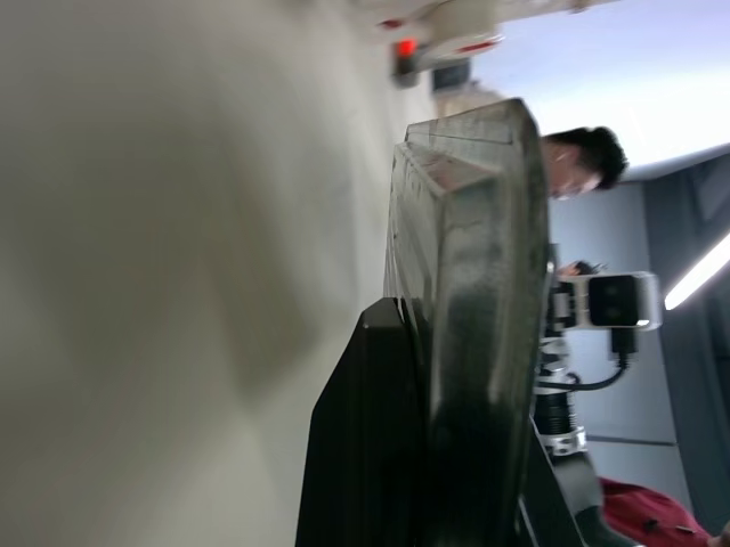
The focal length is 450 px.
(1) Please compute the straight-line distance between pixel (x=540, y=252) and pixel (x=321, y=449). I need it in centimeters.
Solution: 3.9 cm
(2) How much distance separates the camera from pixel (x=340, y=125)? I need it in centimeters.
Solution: 26.2 cm
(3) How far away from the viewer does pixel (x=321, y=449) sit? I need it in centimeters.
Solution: 6.1 cm
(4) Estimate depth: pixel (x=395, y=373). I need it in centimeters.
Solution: 6.5 cm
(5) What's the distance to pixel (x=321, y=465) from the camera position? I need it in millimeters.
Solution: 60 mm
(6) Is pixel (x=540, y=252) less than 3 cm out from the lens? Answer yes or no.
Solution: no
